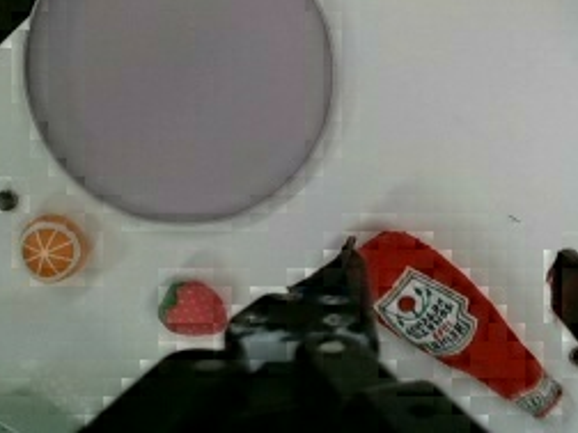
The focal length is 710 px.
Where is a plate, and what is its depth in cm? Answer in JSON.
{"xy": [177, 65], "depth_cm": 53.8}
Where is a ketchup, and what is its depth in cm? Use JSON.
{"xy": [452, 331], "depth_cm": 56.5}
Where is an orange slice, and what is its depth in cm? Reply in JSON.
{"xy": [51, 248], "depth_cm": 57.0}
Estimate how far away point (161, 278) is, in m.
0.581
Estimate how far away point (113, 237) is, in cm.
57.8
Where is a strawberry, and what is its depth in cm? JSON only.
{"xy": [191, 305], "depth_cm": 57.5}
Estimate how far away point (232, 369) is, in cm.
10.6
